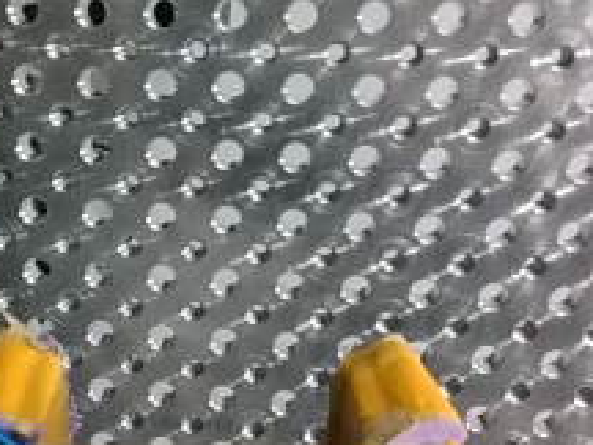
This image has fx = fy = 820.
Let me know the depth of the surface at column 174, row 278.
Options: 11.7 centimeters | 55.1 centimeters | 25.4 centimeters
25.4 centimeters
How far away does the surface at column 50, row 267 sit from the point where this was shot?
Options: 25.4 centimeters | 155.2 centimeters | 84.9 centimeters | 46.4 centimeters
25.4 centimeters
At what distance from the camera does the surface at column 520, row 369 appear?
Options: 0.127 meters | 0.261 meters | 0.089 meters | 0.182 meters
0.261 meters
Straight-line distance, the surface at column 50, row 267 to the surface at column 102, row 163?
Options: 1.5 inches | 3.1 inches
1.5 inches
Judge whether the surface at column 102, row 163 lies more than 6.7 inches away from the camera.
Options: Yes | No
Yes
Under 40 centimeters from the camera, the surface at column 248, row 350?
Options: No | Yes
Yes
